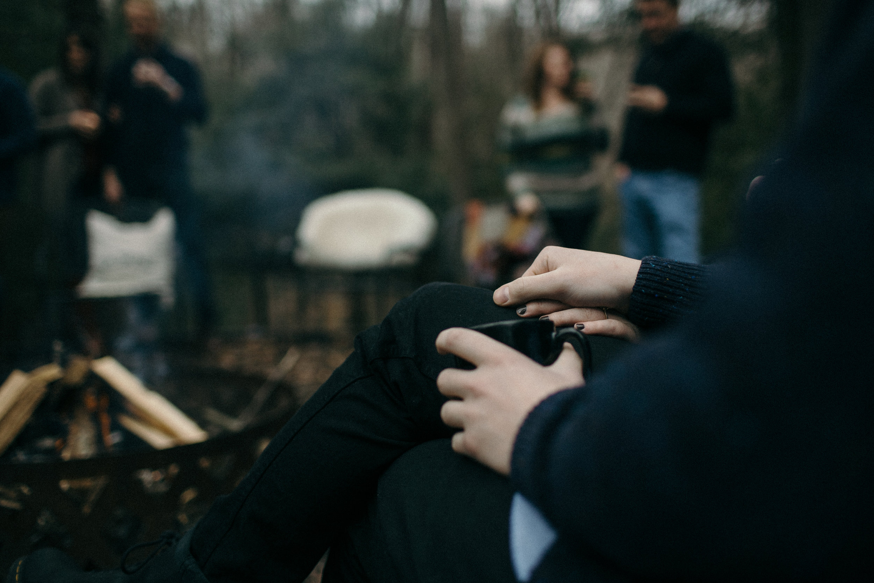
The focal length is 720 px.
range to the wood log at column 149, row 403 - 1.80m.
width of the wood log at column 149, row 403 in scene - 0.07m.
